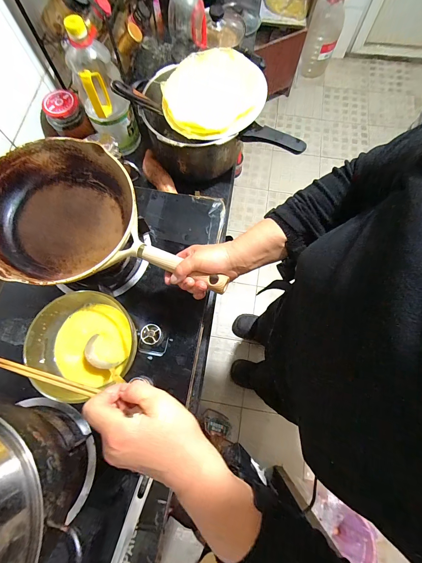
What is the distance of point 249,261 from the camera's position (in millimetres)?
393

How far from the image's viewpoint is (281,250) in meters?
0.393

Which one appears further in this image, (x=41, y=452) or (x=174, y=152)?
(x=174, y=152)

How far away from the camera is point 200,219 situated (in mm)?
575

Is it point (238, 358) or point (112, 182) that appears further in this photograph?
point (238, 358)

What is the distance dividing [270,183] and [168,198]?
3.651ft

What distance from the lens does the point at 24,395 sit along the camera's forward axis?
0.475 m

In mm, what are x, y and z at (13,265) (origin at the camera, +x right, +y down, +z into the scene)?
(-337, -27, 449)

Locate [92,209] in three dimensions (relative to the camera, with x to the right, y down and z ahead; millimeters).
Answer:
(-225, -138, 499)

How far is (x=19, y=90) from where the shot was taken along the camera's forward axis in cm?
63.1

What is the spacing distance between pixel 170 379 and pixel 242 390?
87.9 centimetres

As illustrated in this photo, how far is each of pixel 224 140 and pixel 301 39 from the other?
1260 mm

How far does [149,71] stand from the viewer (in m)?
0.866

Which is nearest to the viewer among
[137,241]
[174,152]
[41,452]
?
[41,452]

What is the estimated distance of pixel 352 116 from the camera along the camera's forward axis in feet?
5.440

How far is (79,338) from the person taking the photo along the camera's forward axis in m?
0.483

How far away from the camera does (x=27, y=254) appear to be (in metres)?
0.477

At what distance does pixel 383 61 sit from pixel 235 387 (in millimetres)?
2250

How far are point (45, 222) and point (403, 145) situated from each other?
554mm

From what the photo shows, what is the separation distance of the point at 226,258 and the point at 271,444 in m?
1.110

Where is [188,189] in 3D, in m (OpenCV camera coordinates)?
(-0.062, -0.255, 0.729)

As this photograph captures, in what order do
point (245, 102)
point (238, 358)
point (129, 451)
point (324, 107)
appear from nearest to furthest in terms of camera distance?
point (129, 451) < point (245, 102) < point (238, 358) < point (324, 107)

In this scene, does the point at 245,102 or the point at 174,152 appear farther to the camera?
the point at 245,102
